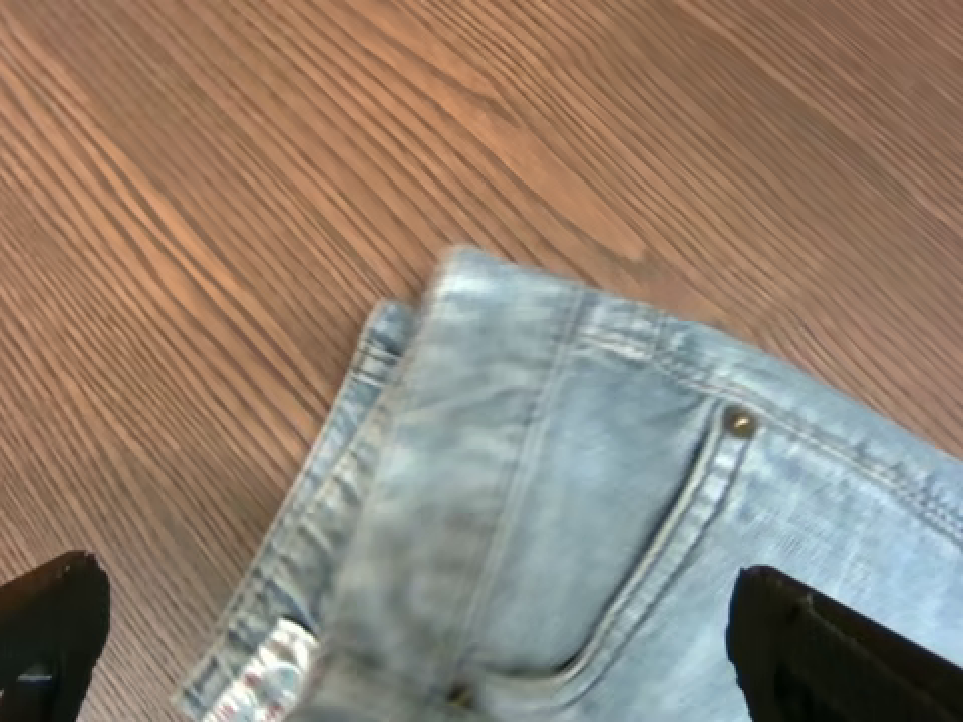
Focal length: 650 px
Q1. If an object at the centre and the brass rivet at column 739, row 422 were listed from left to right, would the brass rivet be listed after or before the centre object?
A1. after

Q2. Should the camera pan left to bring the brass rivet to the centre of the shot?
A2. no

